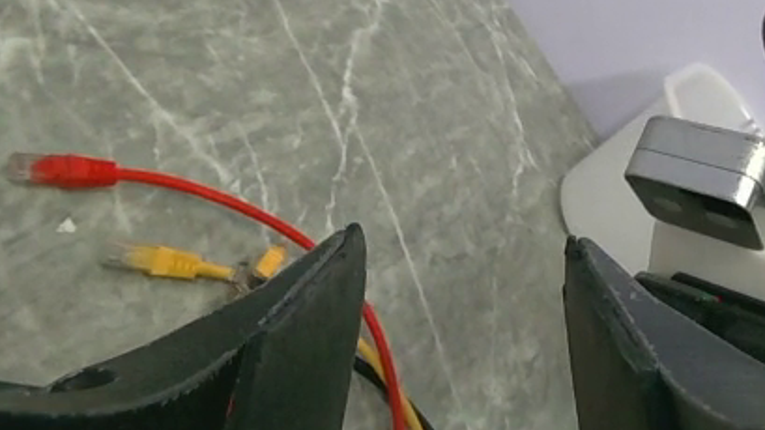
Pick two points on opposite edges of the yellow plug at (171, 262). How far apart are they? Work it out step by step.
True span: about 5.7 cm
Opposite edges: (110, 255), (232, 270)
Span in the image = sqrt((232 - 110)^2 + (270 - 255)^2) = 123 px
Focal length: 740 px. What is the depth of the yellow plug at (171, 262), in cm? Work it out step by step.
Distance = focal length * true span / span in the image = 740 * 5.7 / 123 = 34.3 cm
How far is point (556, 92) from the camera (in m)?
0.813
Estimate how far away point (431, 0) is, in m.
0.704
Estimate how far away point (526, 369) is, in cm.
51.4
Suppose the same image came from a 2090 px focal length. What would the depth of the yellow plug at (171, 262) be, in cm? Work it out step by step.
Distance = focal length * true span / span in the image = 2090 * 5.7 / 123 = 96.9 cm
